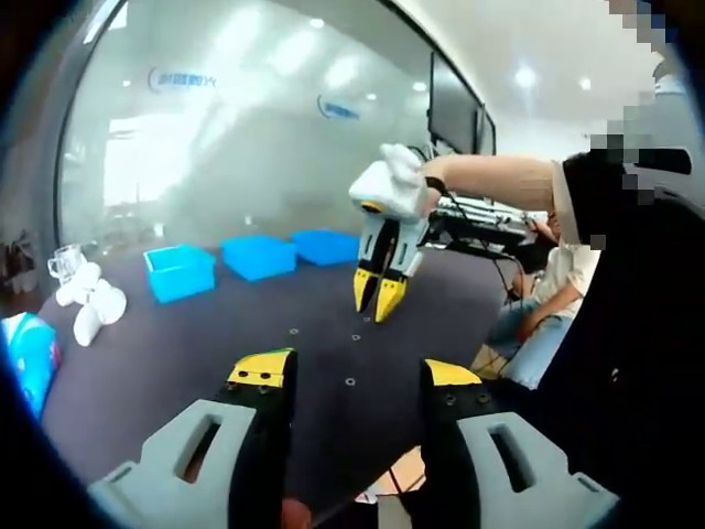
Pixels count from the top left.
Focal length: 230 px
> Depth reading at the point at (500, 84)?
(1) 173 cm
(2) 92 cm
(1) 173 cm
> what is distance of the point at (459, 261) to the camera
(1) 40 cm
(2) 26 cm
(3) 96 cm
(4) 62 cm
(4) 62 cm
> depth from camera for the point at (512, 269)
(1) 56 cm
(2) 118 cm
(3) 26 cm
(1) 56 cm
